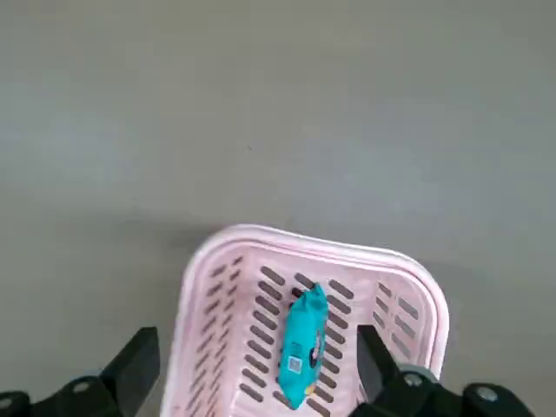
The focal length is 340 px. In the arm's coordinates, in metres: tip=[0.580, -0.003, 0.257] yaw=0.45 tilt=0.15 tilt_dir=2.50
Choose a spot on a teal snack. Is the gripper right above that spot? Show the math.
Teal snack: at (301, 346)
Where the gripper would land: (287, 258)
Offset right in the image ≈ 0.015 m
Offset up in the image ≈ -0.085 m
Image right, in the arm's axes = (cos(yaw), sin(yaw)) = (cos(0.45), sin(0.45)) = (0.900, 0.435)
Image up, in the arm's axes = (-sin(yaw), cos(yaw)) = (-0.435, 0.900)
Move = offset right · image right + offset up · image up = 0.015 · (0.900, 0.435) + (-0.085) · (-0.435, 0.900) = (0.050, -0.070) m
Target = tip + move = (0.580, -0.003) + (0.050, -0.070) = (0.630, -0.073) m
Distance to move = √(0.050² + (-0.070)²) = 0.086 m
Lined up (within 0.02 m)? 0.086 ≥ 0.02, so no
